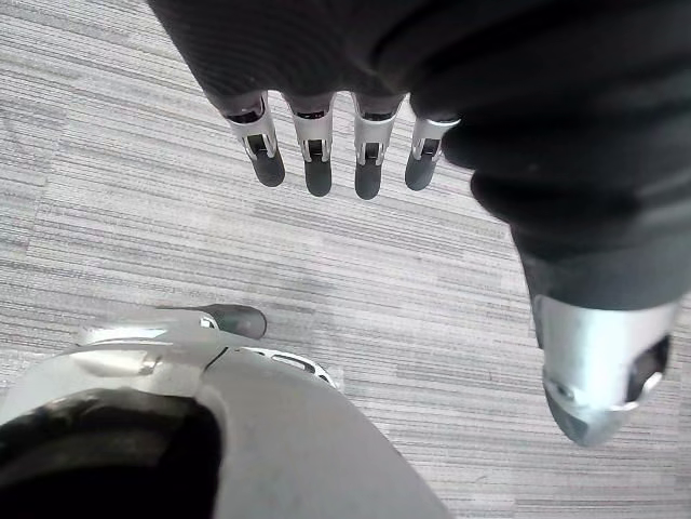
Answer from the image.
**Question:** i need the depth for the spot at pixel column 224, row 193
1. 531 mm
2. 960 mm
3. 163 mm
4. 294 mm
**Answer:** 1

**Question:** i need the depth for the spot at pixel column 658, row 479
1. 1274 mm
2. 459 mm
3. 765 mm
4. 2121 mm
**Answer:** 3

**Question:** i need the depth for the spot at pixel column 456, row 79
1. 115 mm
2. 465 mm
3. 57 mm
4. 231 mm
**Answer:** 3

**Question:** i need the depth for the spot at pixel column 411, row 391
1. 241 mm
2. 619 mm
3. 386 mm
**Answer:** 2

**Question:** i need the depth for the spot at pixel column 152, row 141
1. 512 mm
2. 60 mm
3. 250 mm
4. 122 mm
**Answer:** 1

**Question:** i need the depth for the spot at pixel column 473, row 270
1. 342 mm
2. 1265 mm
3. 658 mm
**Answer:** 3

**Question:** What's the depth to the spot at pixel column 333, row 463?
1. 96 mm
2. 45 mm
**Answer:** 1

